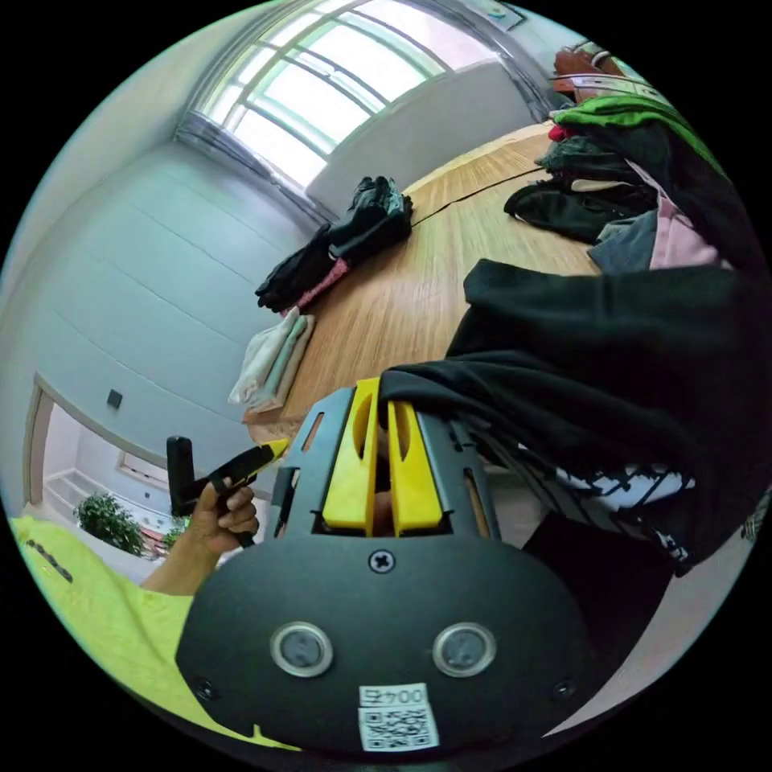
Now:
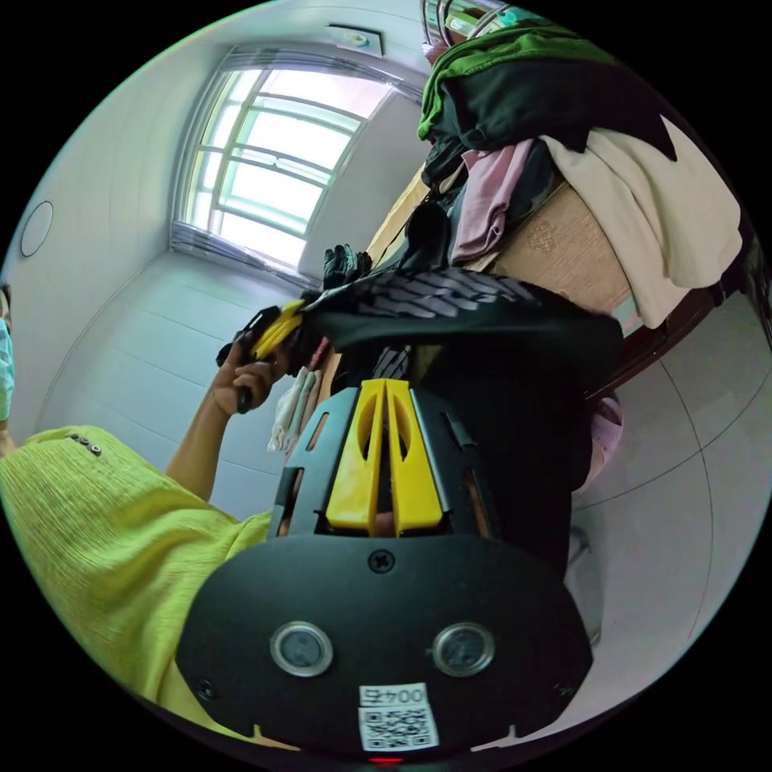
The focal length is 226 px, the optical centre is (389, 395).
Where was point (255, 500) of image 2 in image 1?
[200, 444]
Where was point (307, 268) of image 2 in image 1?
[317, 192]
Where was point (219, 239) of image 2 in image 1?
[230, 136]
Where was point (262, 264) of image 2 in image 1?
[268, 174]
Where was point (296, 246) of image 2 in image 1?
[314, 165]
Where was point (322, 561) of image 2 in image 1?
on the gripper
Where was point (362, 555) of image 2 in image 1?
on the gripper
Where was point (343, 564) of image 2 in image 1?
on the gripper
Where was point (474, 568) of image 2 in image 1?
on the gripper
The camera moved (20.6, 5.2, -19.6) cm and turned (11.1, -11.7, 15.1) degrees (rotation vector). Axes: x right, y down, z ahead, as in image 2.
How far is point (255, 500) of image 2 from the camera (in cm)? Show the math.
Same point in image 1: (200, 444)
Lens distortion: too large to triangulate
Estimated depth ~ 166.8 cm
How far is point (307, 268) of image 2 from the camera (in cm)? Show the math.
Same point in image 1: (317, 192)
Lens distortion: too large to triangulate
Estimated depth ~ 265.4 cm
